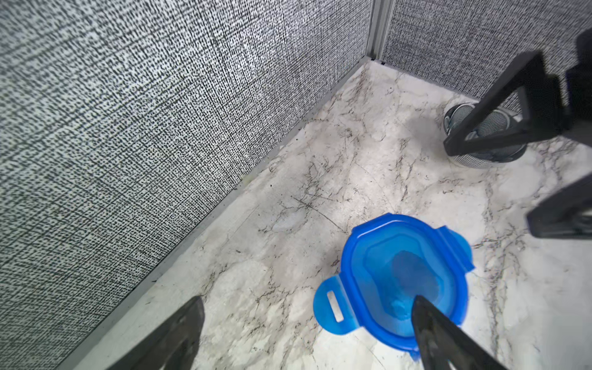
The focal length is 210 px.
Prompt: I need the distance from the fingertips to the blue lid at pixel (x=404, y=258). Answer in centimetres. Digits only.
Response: 8.8

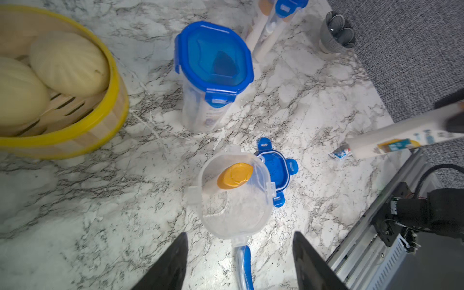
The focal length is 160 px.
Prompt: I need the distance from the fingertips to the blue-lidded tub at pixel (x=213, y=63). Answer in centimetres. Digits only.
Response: 15.5

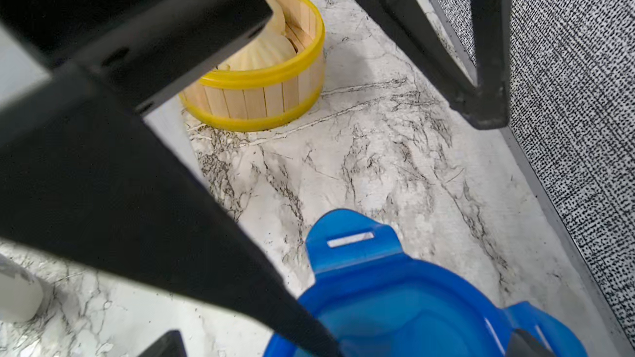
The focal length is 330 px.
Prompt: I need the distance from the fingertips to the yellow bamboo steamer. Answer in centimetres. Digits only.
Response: 24.8

